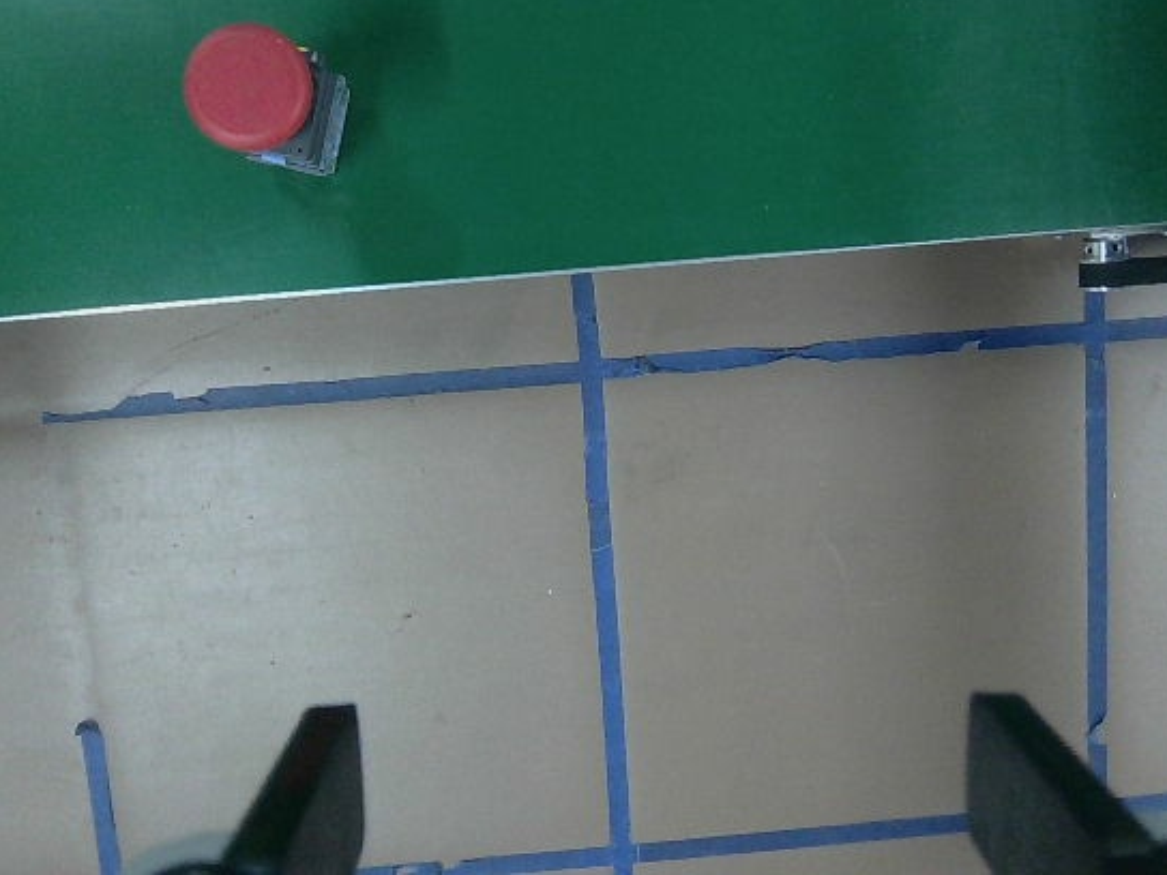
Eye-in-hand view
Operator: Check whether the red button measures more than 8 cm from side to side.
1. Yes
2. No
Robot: 2
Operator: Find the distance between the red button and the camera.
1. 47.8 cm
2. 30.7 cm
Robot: 2
